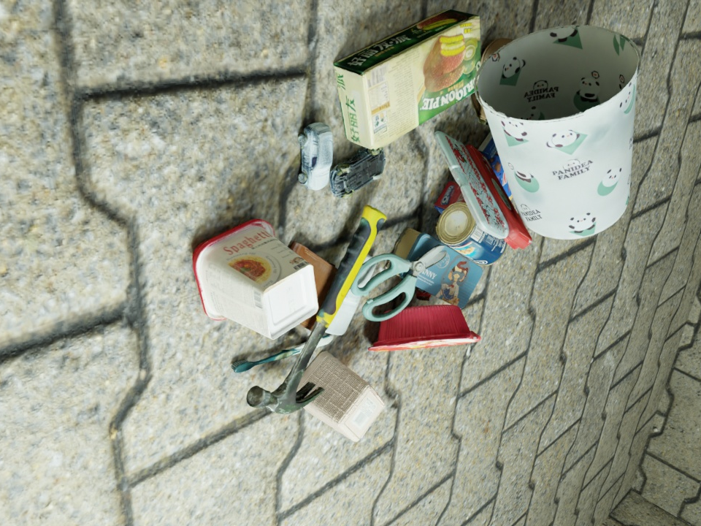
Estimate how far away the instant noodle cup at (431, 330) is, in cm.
113.5
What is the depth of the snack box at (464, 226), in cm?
121.9
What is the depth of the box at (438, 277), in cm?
113.8
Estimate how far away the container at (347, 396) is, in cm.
105.6
